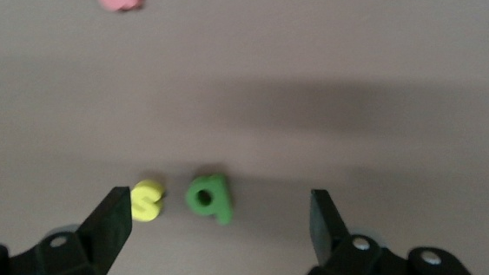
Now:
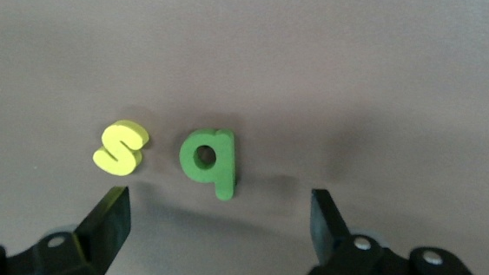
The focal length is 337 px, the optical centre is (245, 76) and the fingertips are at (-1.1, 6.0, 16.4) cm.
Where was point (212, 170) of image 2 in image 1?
[212, 205]
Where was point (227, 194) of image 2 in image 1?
[225, 220]
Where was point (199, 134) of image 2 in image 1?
[197, 182]
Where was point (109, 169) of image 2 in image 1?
[140, 217]
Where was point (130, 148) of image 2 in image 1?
[152, 201]
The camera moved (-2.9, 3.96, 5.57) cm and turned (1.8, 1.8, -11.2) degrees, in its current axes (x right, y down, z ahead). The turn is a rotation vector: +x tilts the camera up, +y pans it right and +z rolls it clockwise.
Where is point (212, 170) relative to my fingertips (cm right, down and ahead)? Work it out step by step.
In image 1: (212, 205)
Lens distortion: small
With the camera's turn undone = (212, 205) rotated by (-1.8, -1.8, 11.2) degrees = (175, 208)
Disparity in y = 208 - 170 = 38 px
Pixels from centre = 208 - 76 = 132 px
Depth = (focal length · move down - pixels from centre · move ahead) / disparity = (337 · 3.96 - 132 · 5.57) / 38 = (1334.52 - 735.24) / 38 = 599.28 / 38 = 15.8 cm
Right of the camera = (x - centre x) · depth / focal length = (212 - 245) · 15.8 / 337 = -1.5 cm
Down from the camera = (y - centre y) · depth / focal length = (170 - 76) · 15.8 / 337 = 4.4 cm
From the fingertips = (right, down, depth) - fingertips = (-1.5, 4.4, 15.8) - (-1.1, 6.0, 16.4) = (-0.4, -1.6, -0.6) cm
Between the fingers? maybe
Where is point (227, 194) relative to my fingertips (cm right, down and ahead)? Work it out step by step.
In image 1: (225, 220)
Lens distortion: small
With the camera's turn undone = (225, 220) rotated by (-1.8, -1.8, 11.2) degrees = (185, 225)
Disparity in x = 185 - 227 = -42 px
Pixels from centre = 185 - 245 = -60 px
Depth = (focal length · move right - pixels from centre · move ahead) / disparity = (337 · (-2.9) - (-60) · 5.57) / (-42) = (-977.3 - (-334.2)) / (-42) = -643.1 / (-42) = 15.3 cm
Right of the camera = (x - centre x) · depth / focal length = (227 - 245) · 15.3 / 337 = -0.8 cm
Down from the camera = (y - centre y) · depth / focal length = (194 - 76) · 15.3 / 337 = 5.4 cm
From the fingertips = (right, down, depth) - fingertips = (-0.8, 5.4, 15.3) - (-1.1, 6.0, 16.4) = (0.3, -0.6, -1.1) cm
Between the fingers? yes
